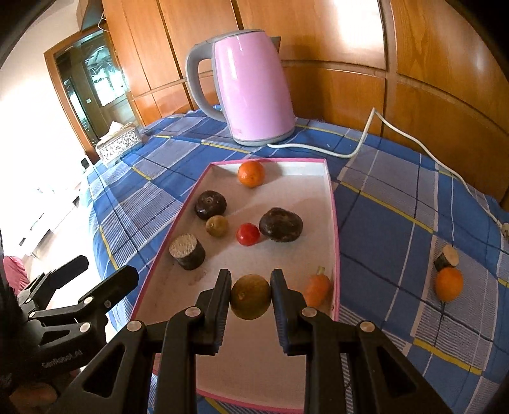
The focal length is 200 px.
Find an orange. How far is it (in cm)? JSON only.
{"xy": [250, 174], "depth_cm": 26.9}
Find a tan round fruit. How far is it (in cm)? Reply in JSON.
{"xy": [250, 298], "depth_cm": 10.5}
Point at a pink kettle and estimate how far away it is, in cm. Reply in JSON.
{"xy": [251, 88], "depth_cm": 29.4}
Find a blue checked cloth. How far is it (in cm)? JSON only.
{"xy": [400, 207], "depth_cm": 22.1}
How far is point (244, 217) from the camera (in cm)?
25.5
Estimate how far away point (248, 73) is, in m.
0.273
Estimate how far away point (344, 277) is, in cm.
18.2
